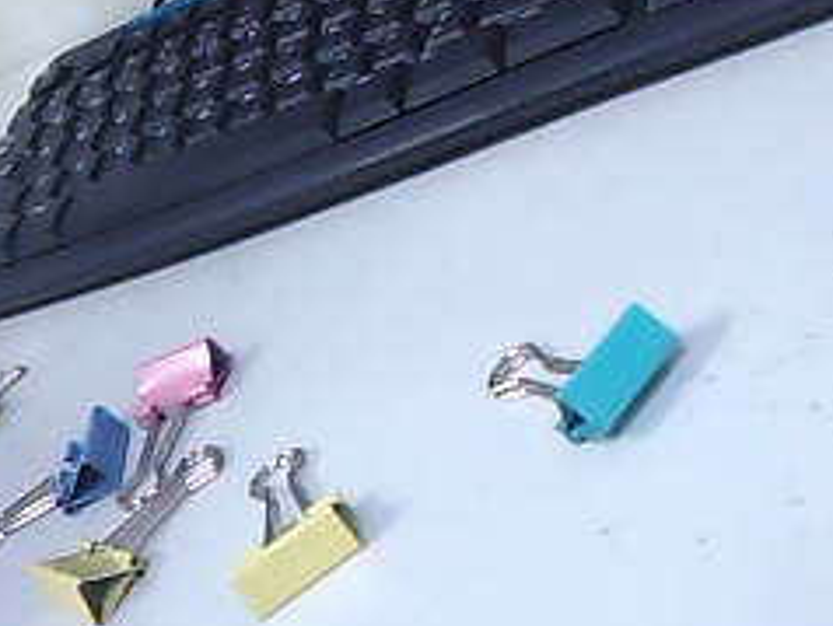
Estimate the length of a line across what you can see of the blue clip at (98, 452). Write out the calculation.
Real size ≈ 2.7 cm
Endpoints: (76, 513), (113, 414)
Apparent size = √((113 − 76)² + (513 − 414)²) = 106 px
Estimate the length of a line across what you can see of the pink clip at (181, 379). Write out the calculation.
Real size ≈ 2.5 cm
Endpoints: (137, 396), (229, 361)
Apparent size = √((229 − 137)² + (396 − 361)²) = 98 px
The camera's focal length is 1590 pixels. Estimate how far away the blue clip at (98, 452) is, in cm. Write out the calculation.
Distance = focal length × real size ÷ apparent size = 1590 × 2.7 ÷ 106 = 40.5 cm
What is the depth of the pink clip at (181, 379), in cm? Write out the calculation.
Distance = focal length × real size ÷ apparent size = 1590 × 2.5 ÷ 98 = 40.6 cm
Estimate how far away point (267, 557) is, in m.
0.32
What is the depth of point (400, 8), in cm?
48.0
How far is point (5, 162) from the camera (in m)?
0.58
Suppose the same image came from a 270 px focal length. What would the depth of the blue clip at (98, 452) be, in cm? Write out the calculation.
Distance = focal length × real size ÷ apparent size = 270 × 2.7 ÷ 106 = 6.9 cm
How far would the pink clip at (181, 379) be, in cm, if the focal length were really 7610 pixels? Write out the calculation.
Distance = focal length × real size ÷ apparent size = 7610 × 2.5 ÷ 98 = 194.1 cm
